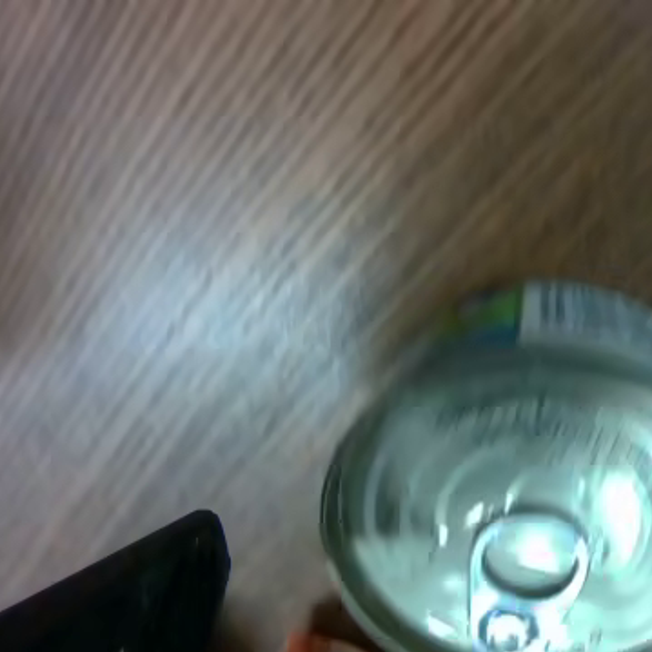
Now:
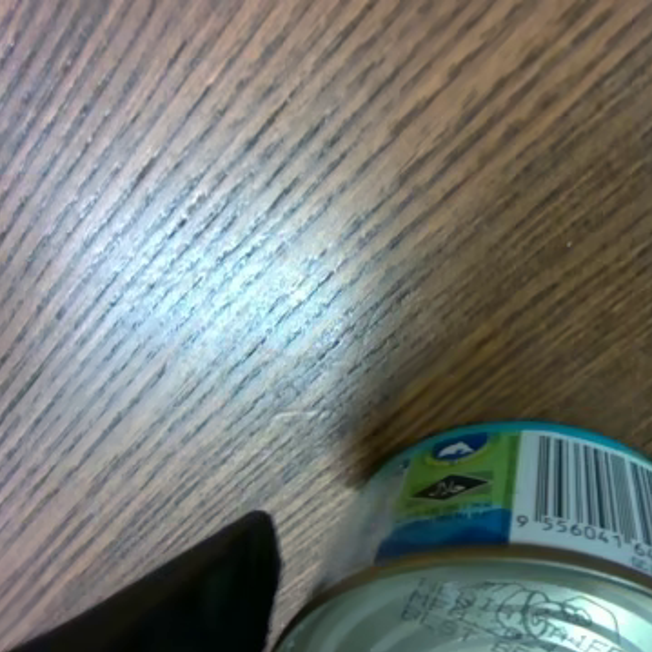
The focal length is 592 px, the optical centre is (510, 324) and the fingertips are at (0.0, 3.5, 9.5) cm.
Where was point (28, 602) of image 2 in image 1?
[100, 520]
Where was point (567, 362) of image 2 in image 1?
[557, 226]
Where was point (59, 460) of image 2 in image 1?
[124, 377]
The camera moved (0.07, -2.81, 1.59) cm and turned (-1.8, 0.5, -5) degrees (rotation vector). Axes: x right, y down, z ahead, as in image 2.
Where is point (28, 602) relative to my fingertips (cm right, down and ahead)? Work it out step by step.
Match in image 1: (100, 520)
Lens distortion: small
Corrected for the turn = (100, 520) rotated by (1.8, -0.5, 5) degrees = (81, 464)
Disparity in y = 464 - 602 = -138 px
Pixels from centre = 464 - 324 = 140 px
Depth = (focal length × move down - pixels from centre × move ahead) / disparity = (592 × (-2.81) - 140 × 1.59) / (-138) = (-1663.52 - 222.6) / (-138) = -1886.12 / (-138) = 13.7 cm
Right of the camera ≈ -11.3 cm
Down from the camera ≈ 6.5 cm
From the fingertips = (right, down, depth) - fingertips = (-11.3, 6.5, 13.7) - (0.0, 3.5, 9.5) = (-11.3, 3.0, 4.2) cm
Would closing now pinch that exact spot? no
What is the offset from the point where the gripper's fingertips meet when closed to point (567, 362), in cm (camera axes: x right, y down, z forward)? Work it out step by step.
Match in image 1: (557, 226)
Lens distortion: small
Corrected for the turn = (557, 226) rotated by (1.8, -0.5, 5) degrees = (561, 211)
Disparity in y = 211 - 362 = -151 px
Pixels from centre = 211 - 324 = -113 px
Depth = (focal length × move down - pixels from centre × move ahead) / disparity = (592 × (-2.81) - (-113) × 1.59) / (-151) = (-1663.52 - (-179.67)) / (-151) = -1483.85 / (-151) = 9.8 cm
Right of the camera = (x - centre x) × depth / focal length = (567 - 510) × 9.8 / 592 = 0.9 cm
Down from the camera = (y - centre y) × depth / focal length = (362 - 324) × 9.8 / 592 = 0.6 cm
From the fingertips = (right, down, depth) - fingertips = (0.9, 0.6, 9.8) - (0.0, 3.5, 9.5) = (0.9, -2.9, 0.3) cm
Would closing now pinch that exact spot? no
